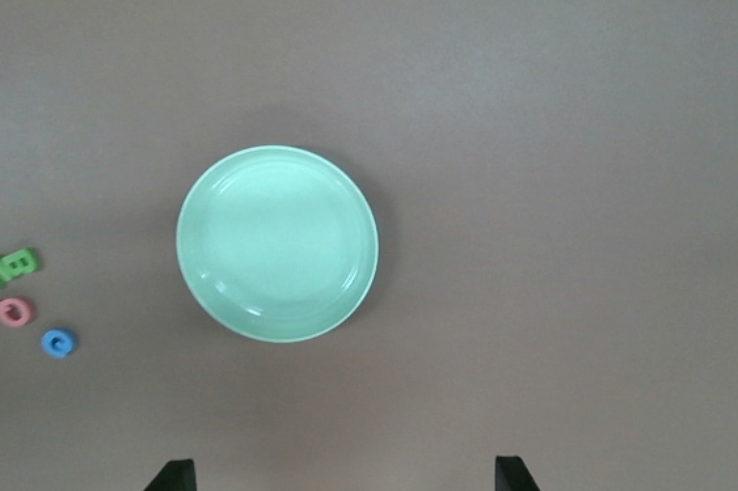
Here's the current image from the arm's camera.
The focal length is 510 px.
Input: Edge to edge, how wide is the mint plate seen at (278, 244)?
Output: Just about 20.0 cm.
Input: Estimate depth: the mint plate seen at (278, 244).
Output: 52.1 cm from the camera.
